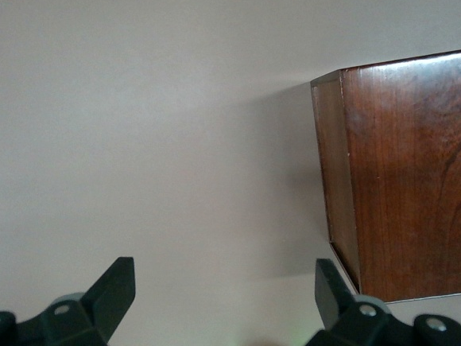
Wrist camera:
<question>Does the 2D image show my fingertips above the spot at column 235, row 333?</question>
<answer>yes</answer>
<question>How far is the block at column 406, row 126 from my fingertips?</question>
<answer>346 mm</answer>
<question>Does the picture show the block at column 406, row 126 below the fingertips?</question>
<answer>no</answer>
